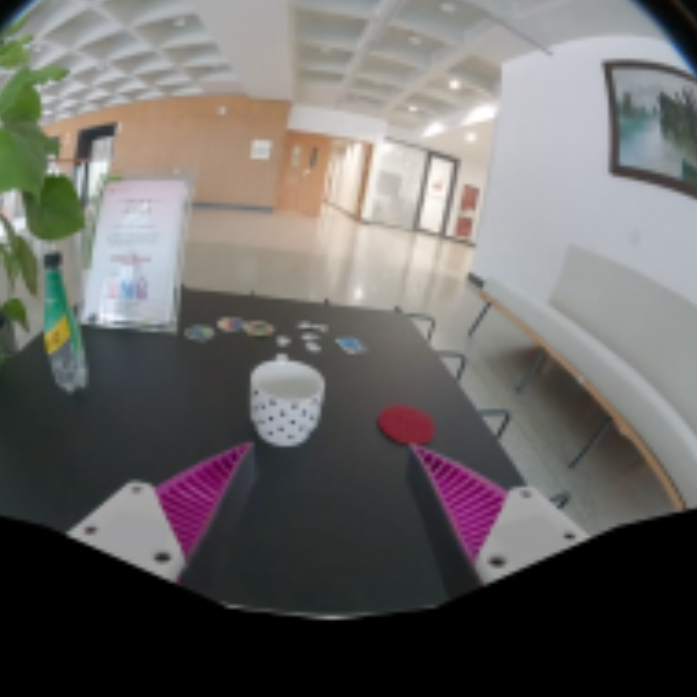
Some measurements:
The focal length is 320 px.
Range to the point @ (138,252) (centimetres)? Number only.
53
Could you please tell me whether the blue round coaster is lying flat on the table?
The round coaster lying flat on the table is red, not blue.
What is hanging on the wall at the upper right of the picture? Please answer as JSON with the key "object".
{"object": "framed landscape picture"}
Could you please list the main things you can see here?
I can see a dotted cup, a round red disc, a bottle, a sign in a clear stand, a leafy plant, some small flat items, a dark table, a long padded bench, a framed picture and two gripper fingers.
